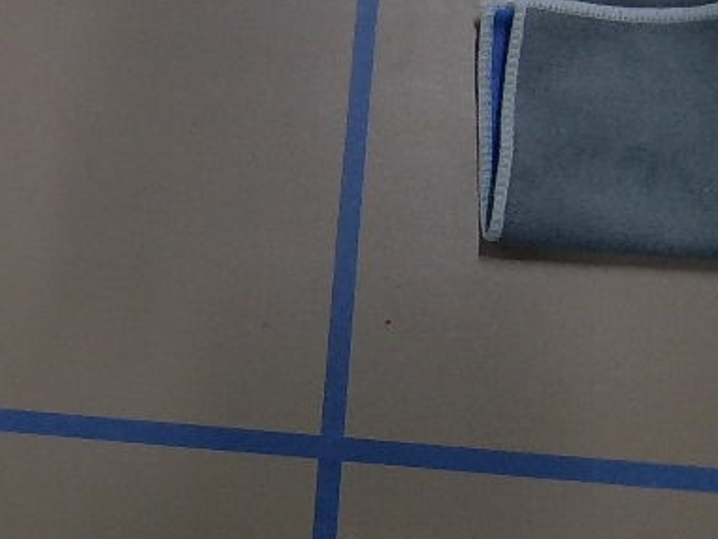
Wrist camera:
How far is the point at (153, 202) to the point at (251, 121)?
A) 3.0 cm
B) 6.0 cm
B

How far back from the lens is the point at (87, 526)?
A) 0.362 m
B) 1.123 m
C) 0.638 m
A

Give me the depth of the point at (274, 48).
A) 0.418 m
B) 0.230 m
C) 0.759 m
A

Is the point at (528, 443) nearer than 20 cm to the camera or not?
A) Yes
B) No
B

